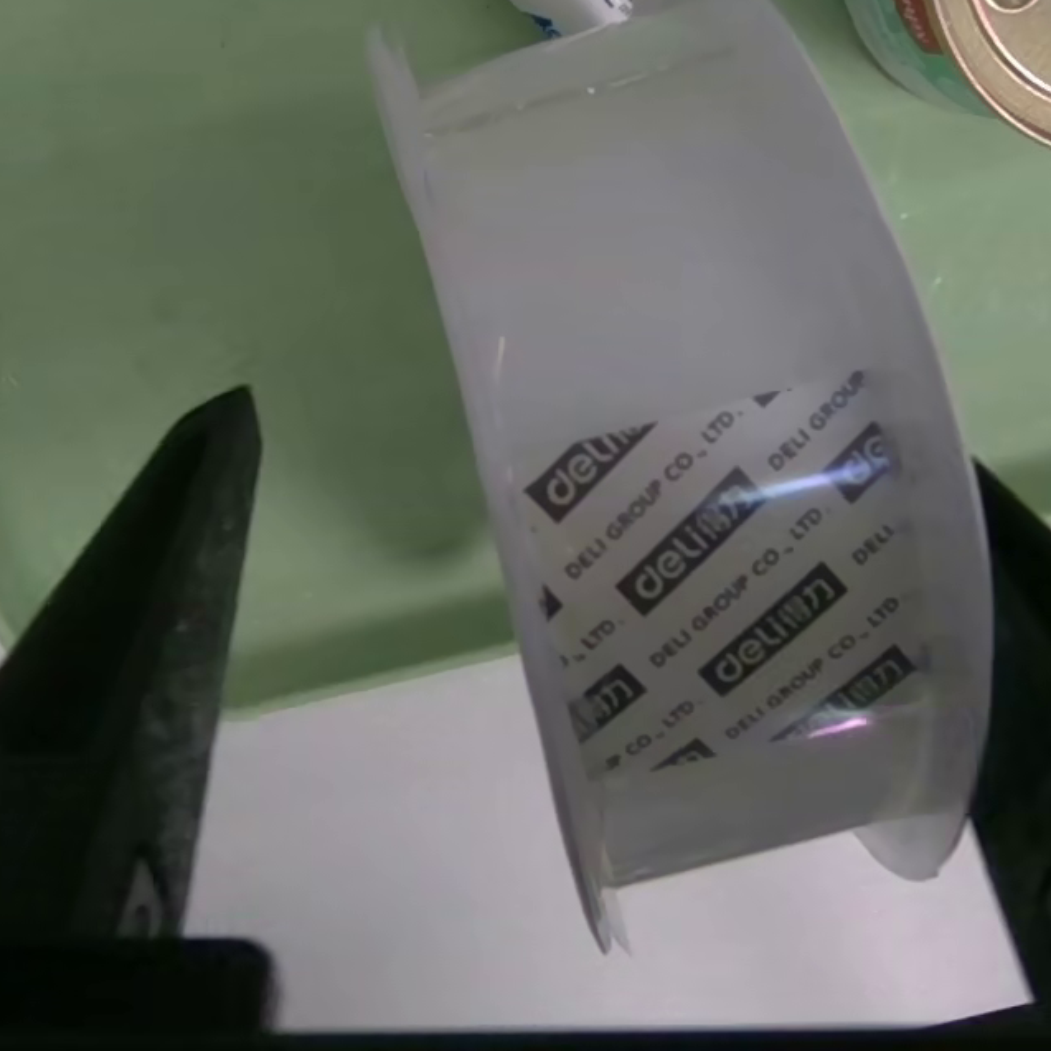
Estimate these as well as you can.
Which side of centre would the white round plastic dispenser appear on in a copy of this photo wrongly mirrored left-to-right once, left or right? left
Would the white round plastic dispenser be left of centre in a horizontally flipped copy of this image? yes
